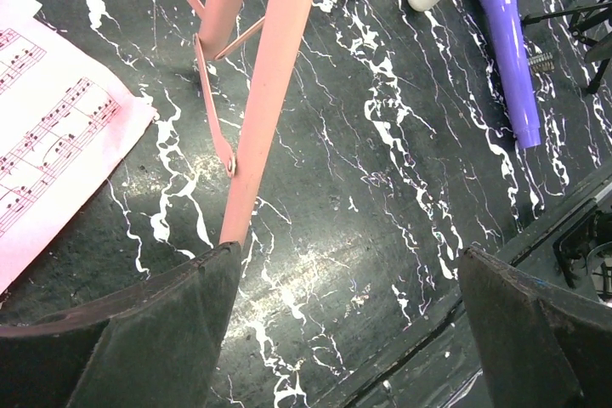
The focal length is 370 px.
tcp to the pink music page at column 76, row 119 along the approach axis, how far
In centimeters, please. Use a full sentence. To be level with the pink music page at column 76, row 119, the gripper must still advance 11.4 centimeters.
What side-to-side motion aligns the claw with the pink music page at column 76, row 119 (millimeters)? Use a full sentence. With respect to the gripper tips, the lateral displacement of the pink music page at column 76, row 119 is 179 millimeters to the left.
